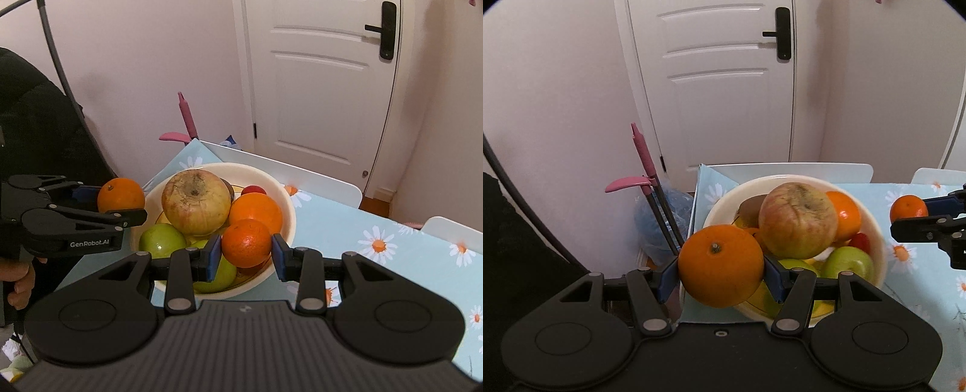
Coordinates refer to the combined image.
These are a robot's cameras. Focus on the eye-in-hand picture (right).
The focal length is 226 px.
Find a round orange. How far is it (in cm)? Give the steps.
Pixel: (720, 265)
Opposite edges: (678, 272), (764, 259)
Apparent size = √((764 − 678)² + (272 − 259)²) = 87 px
True size ≈ 5.1 cm
Distance from the camera = focal length × true size ÷ apparent size = 226 × 5.1 ÷ 87 = 13.2 cm
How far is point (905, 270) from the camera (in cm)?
20.1
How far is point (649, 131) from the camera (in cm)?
116.2
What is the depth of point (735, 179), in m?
0.315
